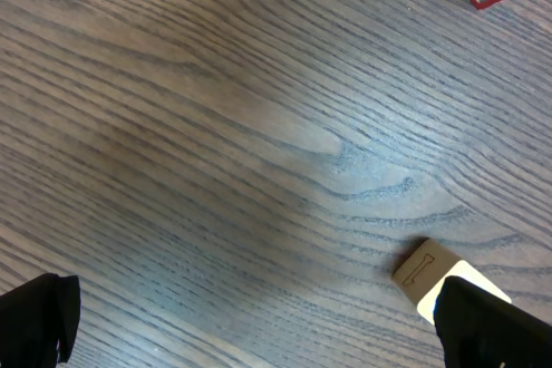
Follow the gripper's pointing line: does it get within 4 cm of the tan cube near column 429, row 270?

No

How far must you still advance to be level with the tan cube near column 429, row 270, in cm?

5.5 cm from the fingertips.

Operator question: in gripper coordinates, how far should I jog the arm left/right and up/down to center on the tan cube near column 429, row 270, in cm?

It's 8.5 cm to the right and 4.0 cm down.

